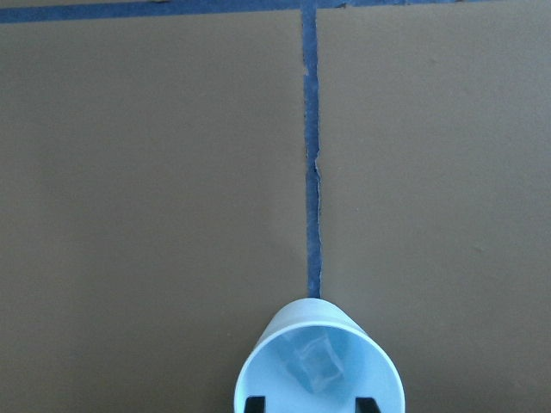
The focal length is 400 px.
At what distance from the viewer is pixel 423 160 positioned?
0.258 m

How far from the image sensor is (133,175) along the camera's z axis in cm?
26.3

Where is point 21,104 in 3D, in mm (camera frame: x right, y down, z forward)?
(-169, -67, 264)

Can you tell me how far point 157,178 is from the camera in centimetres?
26.3

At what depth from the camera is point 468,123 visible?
25.6 cm

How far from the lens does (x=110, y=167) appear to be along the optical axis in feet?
0.865

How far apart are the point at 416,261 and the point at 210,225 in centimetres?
13.7

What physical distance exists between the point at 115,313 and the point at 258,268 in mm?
101

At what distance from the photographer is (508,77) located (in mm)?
255

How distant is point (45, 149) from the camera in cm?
26.4

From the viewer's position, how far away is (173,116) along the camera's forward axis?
0.261m

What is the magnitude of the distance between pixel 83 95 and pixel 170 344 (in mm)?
175

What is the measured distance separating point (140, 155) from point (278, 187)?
93 millimetres

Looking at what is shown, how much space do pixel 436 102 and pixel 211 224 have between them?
0.545ft

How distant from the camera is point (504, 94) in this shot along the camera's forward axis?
25.5 cm

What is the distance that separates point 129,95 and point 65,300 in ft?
0.471

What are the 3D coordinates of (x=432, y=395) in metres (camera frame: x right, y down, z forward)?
(0.103, 0.126, 0.263)

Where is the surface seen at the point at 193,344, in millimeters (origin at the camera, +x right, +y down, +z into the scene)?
(-56, 93, 266)
